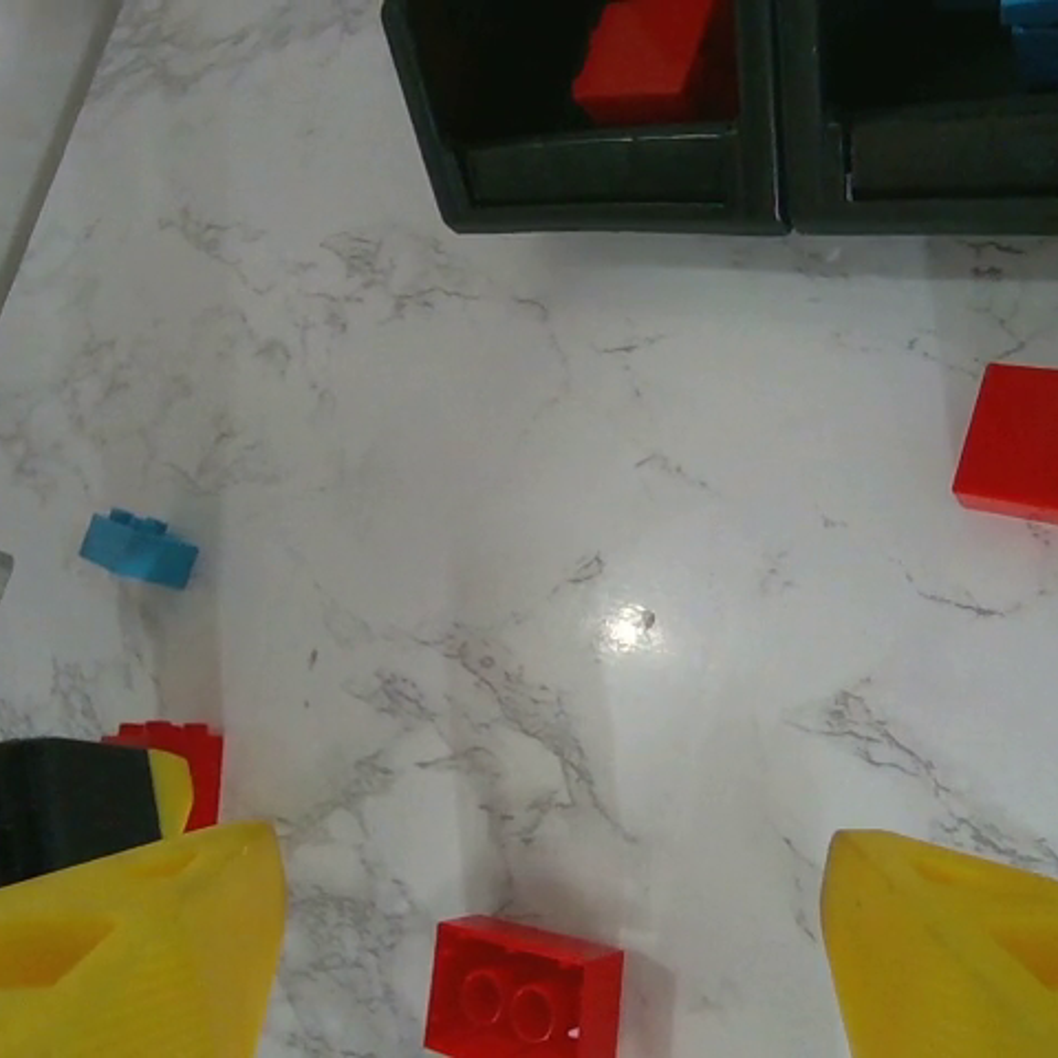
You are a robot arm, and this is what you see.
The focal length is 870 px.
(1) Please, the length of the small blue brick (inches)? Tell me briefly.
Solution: Maybe 1.7 in.
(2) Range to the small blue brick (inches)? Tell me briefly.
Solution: Depth: 13.7 in.
